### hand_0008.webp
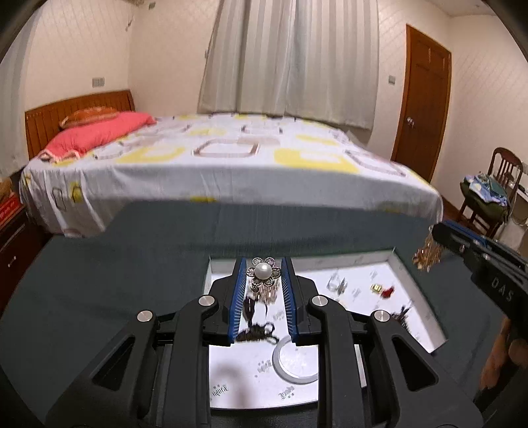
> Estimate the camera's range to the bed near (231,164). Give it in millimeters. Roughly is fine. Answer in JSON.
{"answer_mm": 539}
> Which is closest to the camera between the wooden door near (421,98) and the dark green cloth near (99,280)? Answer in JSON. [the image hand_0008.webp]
{"answer": "dark green cloth"}
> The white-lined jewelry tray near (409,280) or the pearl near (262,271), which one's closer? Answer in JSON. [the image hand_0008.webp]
{"answer": "pearl"}
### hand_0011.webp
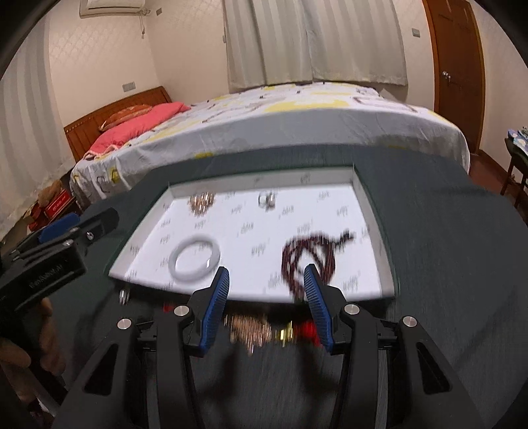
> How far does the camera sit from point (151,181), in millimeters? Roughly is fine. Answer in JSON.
{"answer_mm": 513}
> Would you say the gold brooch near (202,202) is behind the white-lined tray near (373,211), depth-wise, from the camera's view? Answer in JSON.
{"answer": true}
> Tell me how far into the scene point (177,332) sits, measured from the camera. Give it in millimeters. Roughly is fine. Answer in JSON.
{"answer_mm": 63}
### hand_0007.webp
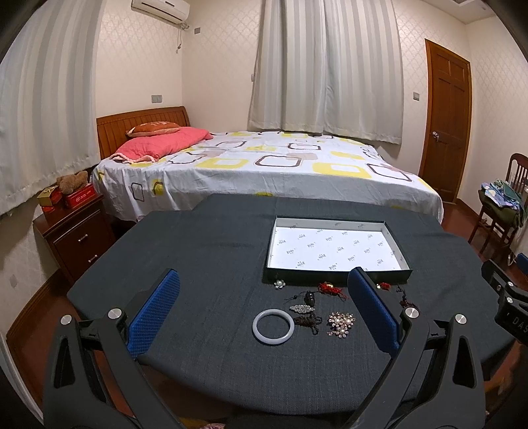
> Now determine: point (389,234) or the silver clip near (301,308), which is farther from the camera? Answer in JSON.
{"answer": "point (389,234)"}
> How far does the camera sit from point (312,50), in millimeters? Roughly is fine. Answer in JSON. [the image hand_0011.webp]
{"answer_mm": 1258}
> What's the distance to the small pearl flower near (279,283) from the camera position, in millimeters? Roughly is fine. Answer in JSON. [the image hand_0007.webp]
{"answer_mm": 388}
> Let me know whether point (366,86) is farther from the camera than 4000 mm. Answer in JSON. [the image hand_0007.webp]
{"answer": false}
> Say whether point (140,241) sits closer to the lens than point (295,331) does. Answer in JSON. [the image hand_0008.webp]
{"answer": false}
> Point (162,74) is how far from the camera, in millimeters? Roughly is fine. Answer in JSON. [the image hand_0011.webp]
{"answer_mm": 1626}
